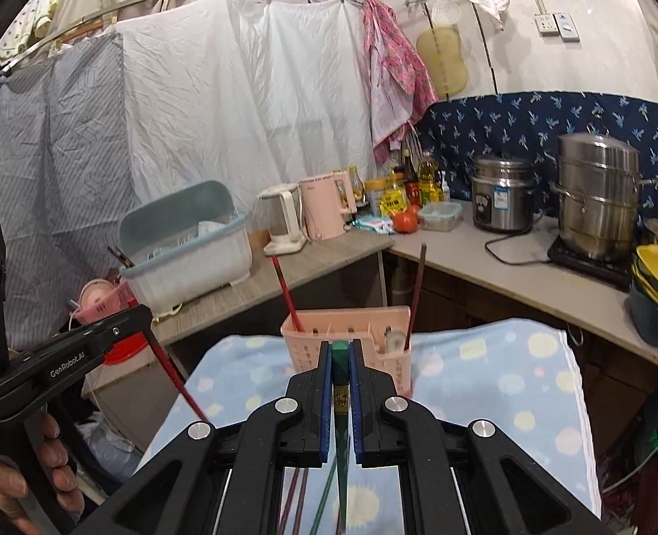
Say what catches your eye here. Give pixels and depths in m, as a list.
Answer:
- green chopstick (340, 371): 0.111 m

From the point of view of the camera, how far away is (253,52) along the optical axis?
83.9cm

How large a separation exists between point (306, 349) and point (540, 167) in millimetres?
1108

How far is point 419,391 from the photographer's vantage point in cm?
41.2

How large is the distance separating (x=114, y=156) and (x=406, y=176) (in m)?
1.19

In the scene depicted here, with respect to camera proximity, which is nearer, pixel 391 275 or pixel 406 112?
pixel 391 275

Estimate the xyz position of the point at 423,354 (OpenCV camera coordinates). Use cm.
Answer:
(17.2, 15.8, 47.8)

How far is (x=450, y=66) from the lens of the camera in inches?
40.75

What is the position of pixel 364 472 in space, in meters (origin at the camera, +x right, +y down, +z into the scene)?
(0.045, 0.276, 0.307)

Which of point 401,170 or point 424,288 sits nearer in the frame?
point 424,288

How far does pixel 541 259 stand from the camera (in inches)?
25.58

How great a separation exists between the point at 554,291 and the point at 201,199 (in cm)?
104.2

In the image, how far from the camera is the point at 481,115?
3.152 ft

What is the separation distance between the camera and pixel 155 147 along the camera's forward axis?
777mm

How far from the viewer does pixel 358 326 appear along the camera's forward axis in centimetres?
42.9

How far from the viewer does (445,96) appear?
1.15 m

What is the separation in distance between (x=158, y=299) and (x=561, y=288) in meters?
1.06

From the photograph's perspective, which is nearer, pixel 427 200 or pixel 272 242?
pixel 272 242
